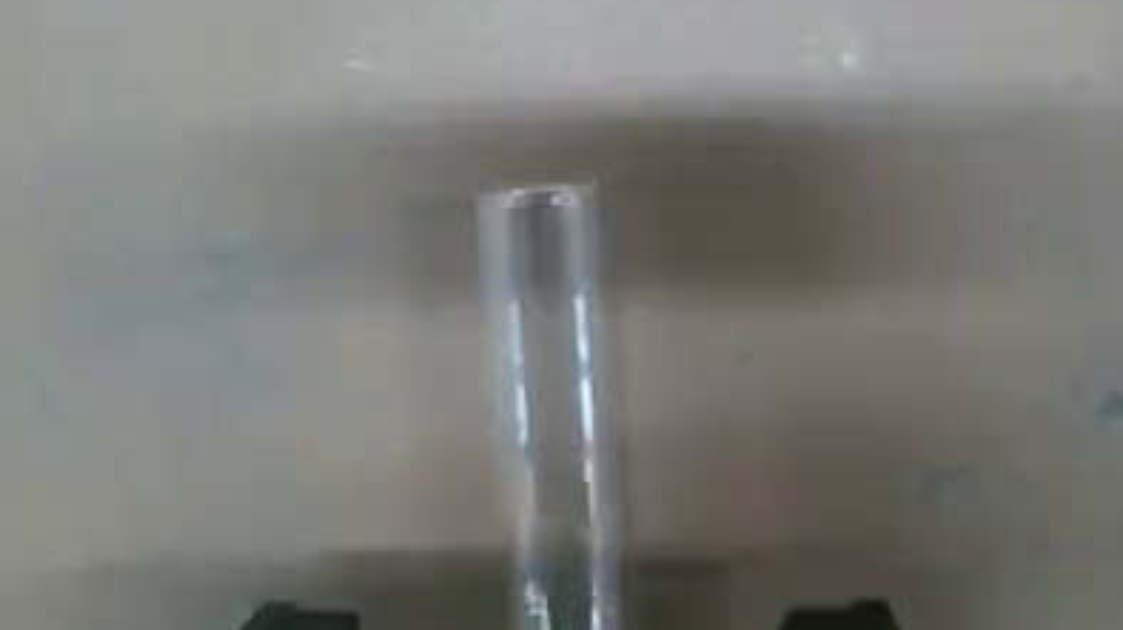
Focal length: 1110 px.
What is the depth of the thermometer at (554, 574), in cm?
18.3
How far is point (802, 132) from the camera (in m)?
0.171
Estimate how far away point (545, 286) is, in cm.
17.5
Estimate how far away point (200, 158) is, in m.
0.174
